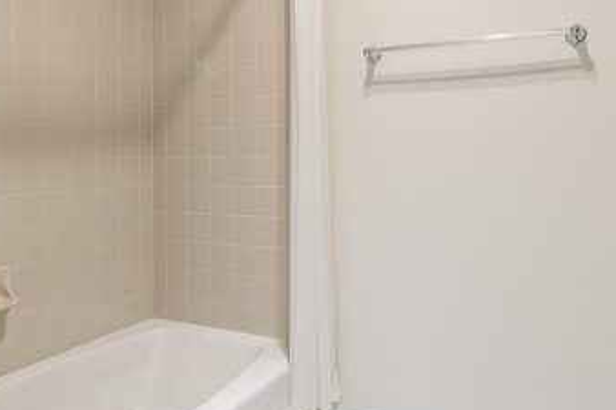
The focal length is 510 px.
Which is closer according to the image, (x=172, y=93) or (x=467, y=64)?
(x=467, y=64)

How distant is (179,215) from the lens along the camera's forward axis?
6.79 ft

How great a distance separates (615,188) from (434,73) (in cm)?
60

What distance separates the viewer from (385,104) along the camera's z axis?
1664mm

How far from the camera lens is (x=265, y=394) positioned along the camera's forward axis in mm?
1596

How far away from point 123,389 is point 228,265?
570 millimetres

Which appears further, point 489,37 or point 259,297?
point 259,297

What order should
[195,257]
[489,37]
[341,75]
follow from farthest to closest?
1. [195,257]
2. [341,75]
3. [489,37]

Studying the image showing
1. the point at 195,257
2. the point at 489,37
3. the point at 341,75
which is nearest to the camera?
the point at 489,37

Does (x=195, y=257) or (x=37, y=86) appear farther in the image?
(x=195, y=257)

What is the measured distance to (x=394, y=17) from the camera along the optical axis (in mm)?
1616

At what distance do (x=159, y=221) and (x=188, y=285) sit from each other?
0.95ft

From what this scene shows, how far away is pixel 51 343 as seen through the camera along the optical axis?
1.75 metres

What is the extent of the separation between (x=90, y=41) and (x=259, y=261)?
3.35 ft

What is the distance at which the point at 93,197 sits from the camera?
6.08 feet

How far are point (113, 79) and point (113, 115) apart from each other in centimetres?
14

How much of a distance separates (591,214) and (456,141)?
42 cm

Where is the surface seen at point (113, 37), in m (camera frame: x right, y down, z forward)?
(-0.74, -0.65, 1.87)

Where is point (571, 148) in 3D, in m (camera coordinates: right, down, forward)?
(0.75, -0.17, 1.45)

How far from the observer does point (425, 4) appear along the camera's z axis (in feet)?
5.15

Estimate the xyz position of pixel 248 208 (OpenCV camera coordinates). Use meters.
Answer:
(-0.23, 0.01, 1.93)

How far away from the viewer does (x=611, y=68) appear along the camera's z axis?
4.53 feet

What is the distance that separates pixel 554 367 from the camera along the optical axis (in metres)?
1.54
